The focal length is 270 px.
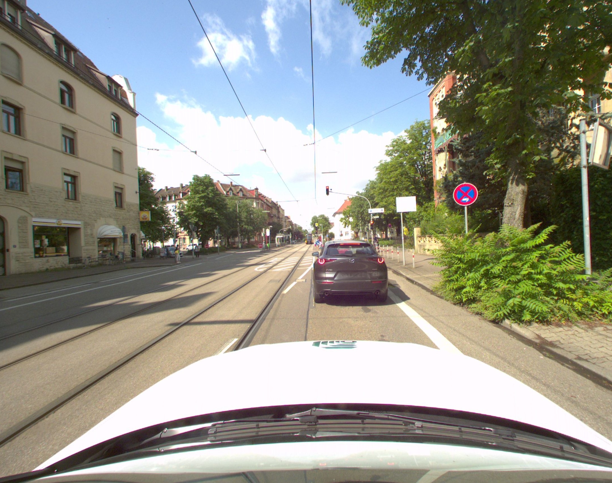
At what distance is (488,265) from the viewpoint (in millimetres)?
5101

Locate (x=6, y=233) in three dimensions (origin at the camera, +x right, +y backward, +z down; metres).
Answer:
(-17.67, -18.06, -0.46)

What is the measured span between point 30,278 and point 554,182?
2462 cm

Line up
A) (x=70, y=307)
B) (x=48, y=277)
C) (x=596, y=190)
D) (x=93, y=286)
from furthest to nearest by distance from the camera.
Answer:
(x=48, y=277), (x=93, y=286), (x=70, y=307), (x=596, y=190)

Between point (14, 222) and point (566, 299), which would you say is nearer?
point (566, 299)

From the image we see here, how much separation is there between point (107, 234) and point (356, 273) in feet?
84.9

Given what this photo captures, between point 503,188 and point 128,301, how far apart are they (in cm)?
1032

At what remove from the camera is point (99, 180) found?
2523 cm

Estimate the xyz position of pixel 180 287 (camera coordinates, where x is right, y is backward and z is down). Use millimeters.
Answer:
(-4465, -10440, 1631)

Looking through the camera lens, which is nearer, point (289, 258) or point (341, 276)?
point (341, 276)

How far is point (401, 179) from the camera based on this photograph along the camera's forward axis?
30105 millimetres

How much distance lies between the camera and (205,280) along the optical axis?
468 inches

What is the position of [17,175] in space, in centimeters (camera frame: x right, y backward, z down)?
(-1981, -2089, -457)

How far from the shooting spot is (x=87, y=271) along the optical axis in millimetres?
20020

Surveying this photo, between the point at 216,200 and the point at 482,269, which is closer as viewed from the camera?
the point at 482,269

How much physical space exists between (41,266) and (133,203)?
11036 mm

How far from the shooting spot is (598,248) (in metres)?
6.48

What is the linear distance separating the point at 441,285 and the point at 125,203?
1191 inches

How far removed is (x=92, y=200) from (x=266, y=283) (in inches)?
872

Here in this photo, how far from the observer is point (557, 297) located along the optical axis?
14.7 feet

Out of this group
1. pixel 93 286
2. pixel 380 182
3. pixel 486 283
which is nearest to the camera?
pixel 486 283

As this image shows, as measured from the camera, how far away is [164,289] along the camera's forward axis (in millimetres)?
10189

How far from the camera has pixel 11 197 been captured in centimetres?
1830
